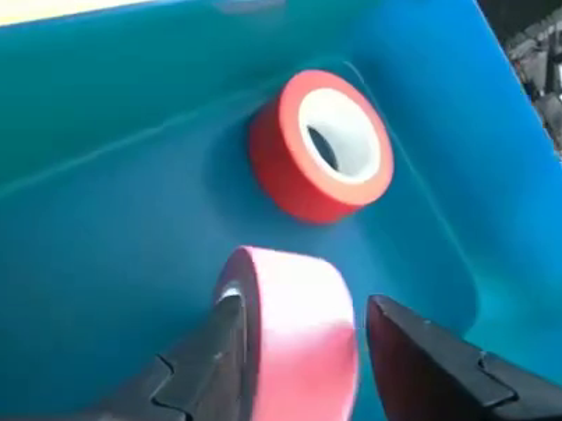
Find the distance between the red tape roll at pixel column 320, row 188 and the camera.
18.0 centimetres

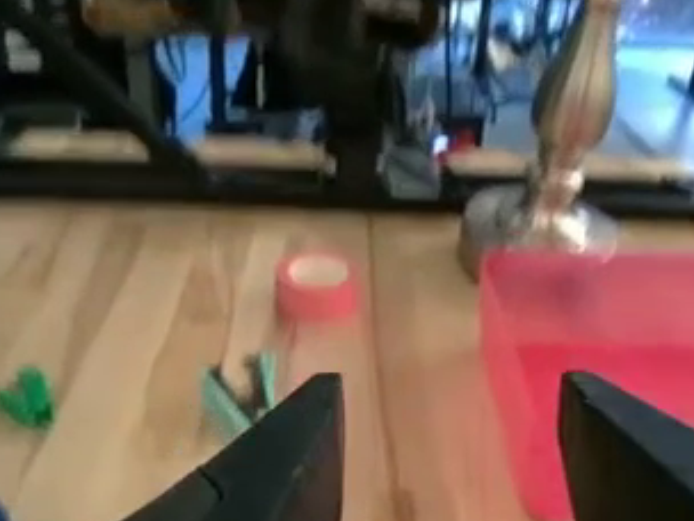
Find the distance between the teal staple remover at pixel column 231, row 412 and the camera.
41.7 centimetres

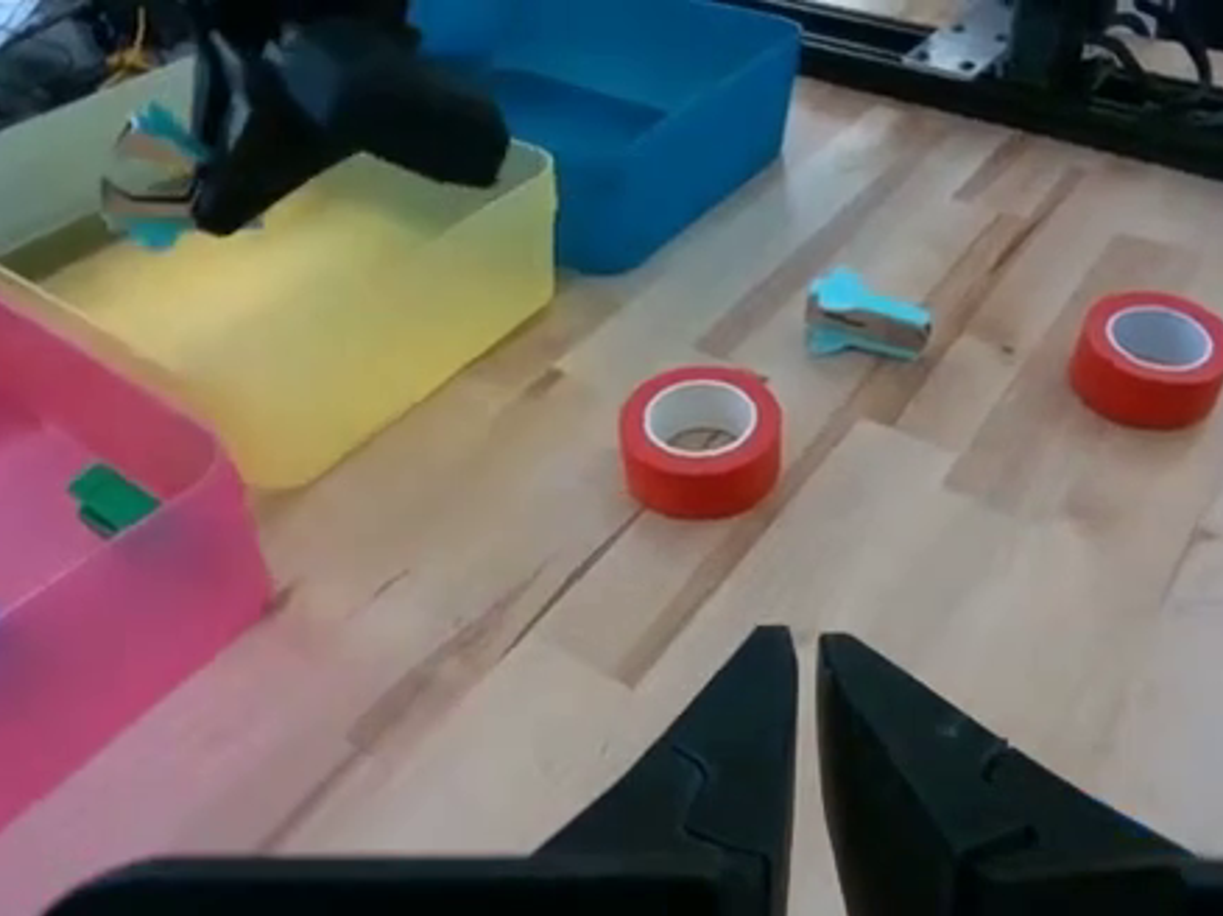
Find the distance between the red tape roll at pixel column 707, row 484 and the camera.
32.8 centimetres

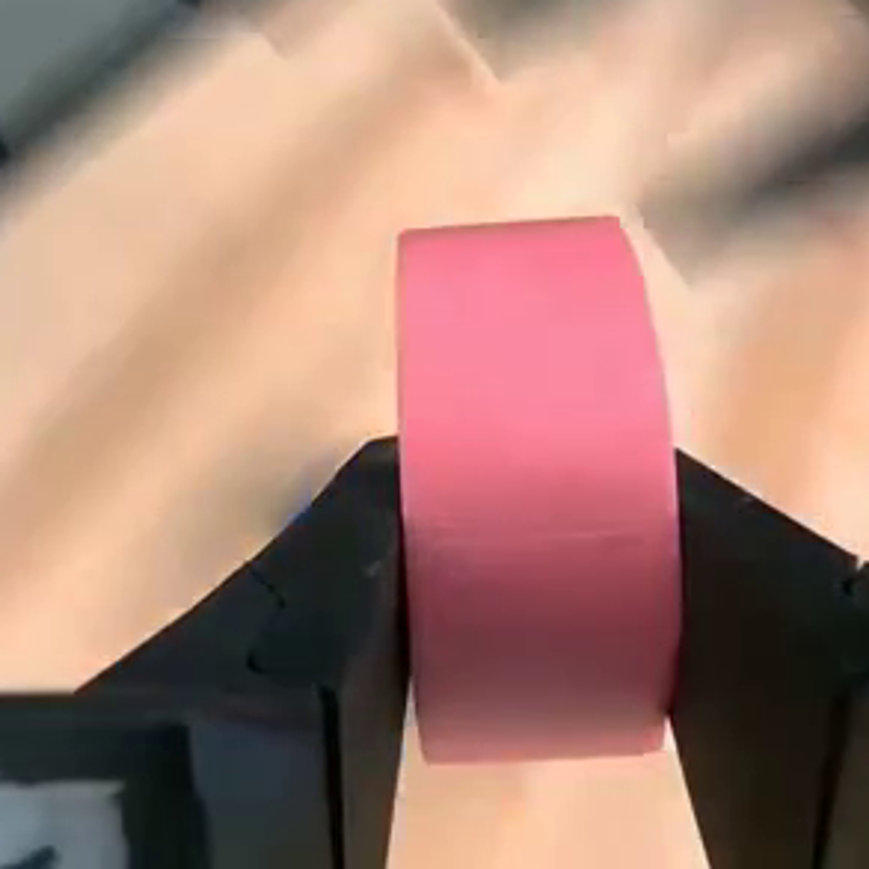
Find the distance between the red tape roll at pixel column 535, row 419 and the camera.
8.6 centimetres

